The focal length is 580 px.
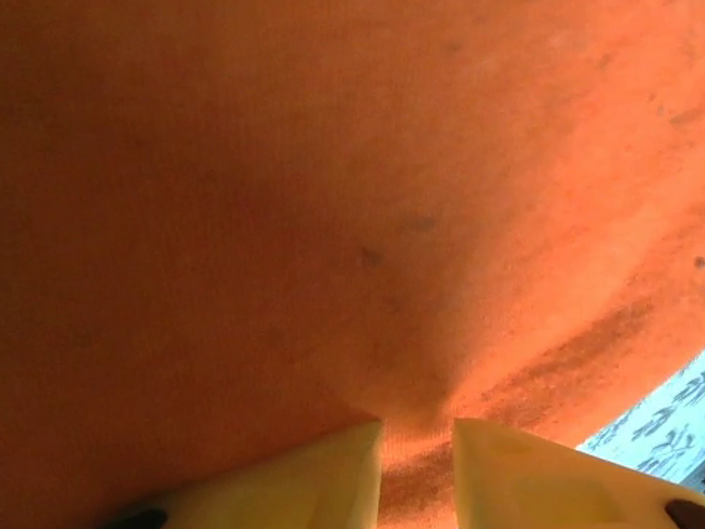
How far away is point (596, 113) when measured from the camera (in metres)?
0.084

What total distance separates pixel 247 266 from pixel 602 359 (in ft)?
0.316

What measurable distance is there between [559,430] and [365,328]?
7.5 cm

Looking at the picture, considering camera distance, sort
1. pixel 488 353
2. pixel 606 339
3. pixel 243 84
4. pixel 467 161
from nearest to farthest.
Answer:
pixel 243 84, pixel 467 161, pixel 488 353, pixel 606 339

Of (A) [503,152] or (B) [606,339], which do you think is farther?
(B) [606,339]

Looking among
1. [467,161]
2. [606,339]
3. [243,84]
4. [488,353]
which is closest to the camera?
[243,84]

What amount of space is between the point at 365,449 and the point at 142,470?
2.8 centimetres

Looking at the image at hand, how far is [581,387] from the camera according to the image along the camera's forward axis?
0.127 meters

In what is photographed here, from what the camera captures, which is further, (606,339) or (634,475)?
(606,339)

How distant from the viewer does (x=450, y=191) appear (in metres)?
0.073

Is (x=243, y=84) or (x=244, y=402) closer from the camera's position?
(x=243, y=84)

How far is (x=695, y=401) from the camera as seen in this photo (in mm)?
235

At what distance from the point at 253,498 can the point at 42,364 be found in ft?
0.097

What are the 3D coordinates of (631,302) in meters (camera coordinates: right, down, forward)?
(0.063, 0.009, 0.126)

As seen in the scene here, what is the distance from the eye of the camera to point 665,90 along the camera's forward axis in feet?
0.300

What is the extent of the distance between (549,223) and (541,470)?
0.039 meters

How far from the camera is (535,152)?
0.264 feet

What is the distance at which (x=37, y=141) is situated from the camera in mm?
46

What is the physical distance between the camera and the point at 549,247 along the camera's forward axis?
0.094 meters

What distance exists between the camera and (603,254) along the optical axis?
10.7 cm

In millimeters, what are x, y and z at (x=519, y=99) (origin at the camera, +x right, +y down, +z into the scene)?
(22, -22, 73)

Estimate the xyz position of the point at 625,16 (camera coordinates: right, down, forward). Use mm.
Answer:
(38, -35, 76)
